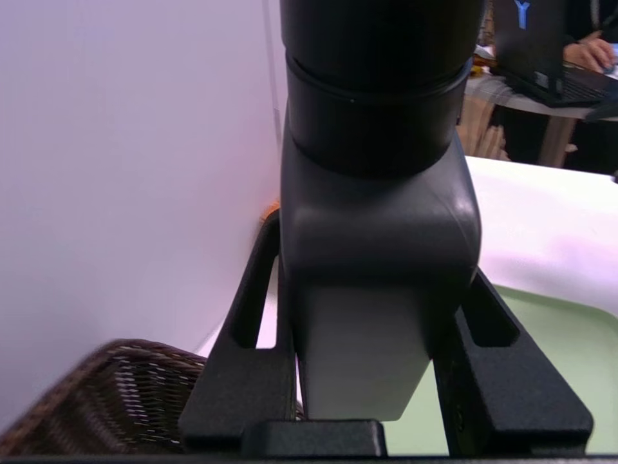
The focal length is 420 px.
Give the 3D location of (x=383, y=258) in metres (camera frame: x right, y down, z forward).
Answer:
(0.013, 0.004, 0.071)

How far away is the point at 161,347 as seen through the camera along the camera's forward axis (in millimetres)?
339

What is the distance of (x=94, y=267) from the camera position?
325 mm

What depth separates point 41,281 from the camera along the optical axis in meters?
0.29

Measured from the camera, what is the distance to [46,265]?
0.947 ft

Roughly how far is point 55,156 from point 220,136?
17.6 cm

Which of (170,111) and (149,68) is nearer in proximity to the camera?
(149,68)

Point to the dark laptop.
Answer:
(530, 48)

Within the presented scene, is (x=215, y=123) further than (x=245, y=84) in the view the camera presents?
No

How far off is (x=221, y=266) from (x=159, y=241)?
0.359 feet

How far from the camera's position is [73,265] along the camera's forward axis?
0.31 m

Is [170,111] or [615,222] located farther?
[615,222]

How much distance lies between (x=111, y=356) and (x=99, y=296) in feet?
0.16

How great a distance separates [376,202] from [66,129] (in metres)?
0.28

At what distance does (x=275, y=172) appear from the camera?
1.798ft

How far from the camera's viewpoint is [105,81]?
0.977 ft

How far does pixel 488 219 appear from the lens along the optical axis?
64.1cm

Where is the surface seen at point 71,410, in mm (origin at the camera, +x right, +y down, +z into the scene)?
(-180, 135, 316)
